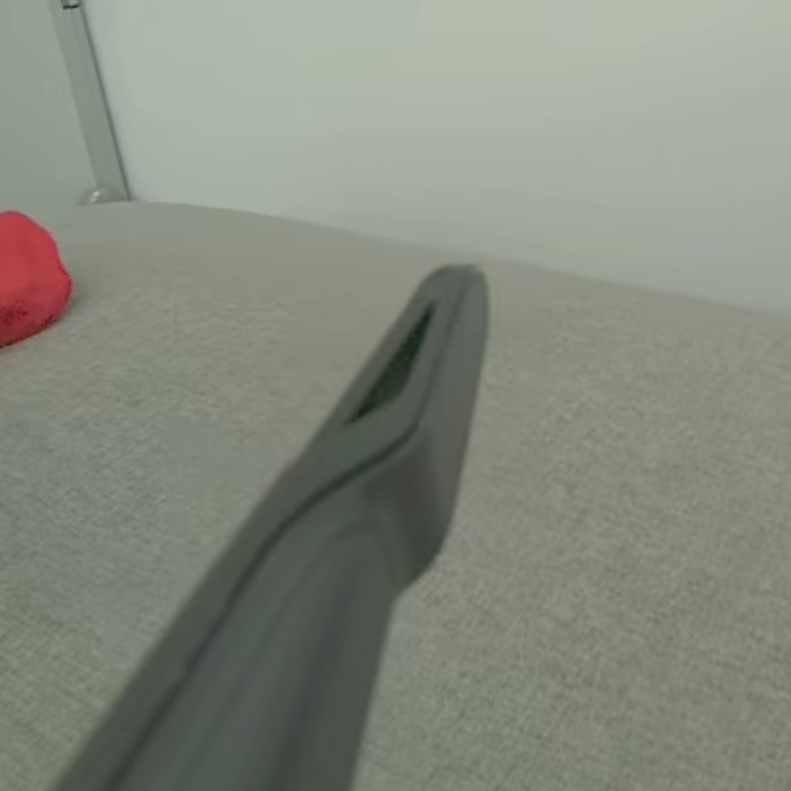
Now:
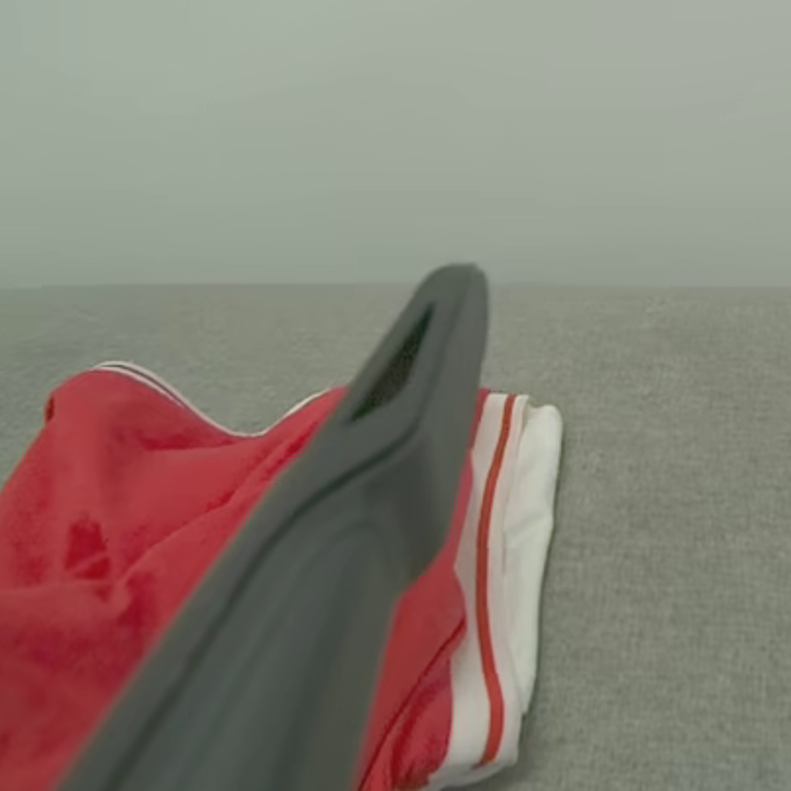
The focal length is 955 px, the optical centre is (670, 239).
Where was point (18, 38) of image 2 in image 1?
[447, 4]
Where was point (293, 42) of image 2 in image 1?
[705, 42]
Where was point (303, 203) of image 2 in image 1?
[679, 204]
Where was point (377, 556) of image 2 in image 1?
on the gripper
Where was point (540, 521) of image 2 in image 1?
out of view
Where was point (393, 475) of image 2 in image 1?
on the gripper
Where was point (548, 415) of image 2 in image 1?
out of view
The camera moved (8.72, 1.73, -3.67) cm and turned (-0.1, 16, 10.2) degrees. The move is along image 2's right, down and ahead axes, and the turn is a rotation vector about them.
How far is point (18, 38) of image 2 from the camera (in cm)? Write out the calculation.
In image 1: (447, 4)
Lens distortion: too large to triangulate
Estimated depth ~ 71.2 cm
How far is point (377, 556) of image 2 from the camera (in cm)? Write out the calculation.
In image 1: it moves with the camera, so can't triangulate
Estimated depth ~ 7.9 cm
